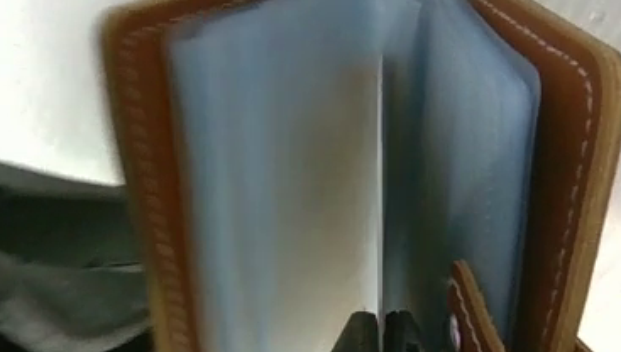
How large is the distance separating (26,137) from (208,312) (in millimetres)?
101

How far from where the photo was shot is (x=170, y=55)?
11.6cm

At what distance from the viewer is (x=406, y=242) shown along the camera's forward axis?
0.504 feet

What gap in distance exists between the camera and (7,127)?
20.7 centimetres

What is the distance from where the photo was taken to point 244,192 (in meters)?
0.134

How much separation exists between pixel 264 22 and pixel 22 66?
93mm

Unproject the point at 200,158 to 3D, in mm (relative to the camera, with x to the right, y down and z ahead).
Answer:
(-18, -3, 124)

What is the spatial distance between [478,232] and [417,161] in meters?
0.035

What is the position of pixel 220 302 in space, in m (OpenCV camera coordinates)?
(-0.016, 0.023, 0.133)

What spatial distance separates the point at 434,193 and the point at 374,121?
28 mm

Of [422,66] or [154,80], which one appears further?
[422,66]

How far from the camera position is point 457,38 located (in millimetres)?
131

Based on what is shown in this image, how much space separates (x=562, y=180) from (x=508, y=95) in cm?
1.5

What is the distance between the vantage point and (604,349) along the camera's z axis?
6.68 inches

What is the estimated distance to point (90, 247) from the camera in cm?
16.2

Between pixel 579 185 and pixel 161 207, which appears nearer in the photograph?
pixel 579 185

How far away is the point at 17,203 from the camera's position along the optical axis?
0.138m

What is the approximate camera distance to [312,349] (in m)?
0.150

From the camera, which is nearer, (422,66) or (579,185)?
(579,185)

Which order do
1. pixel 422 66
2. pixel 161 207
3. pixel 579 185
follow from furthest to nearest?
1. pixel 422 66
2. pixel 161 207
3. pixel 579 185

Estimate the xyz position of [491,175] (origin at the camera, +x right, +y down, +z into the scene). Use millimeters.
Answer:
(28, 0, 112)

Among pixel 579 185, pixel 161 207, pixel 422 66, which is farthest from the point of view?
pixel 422 66

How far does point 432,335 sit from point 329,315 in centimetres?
2.9
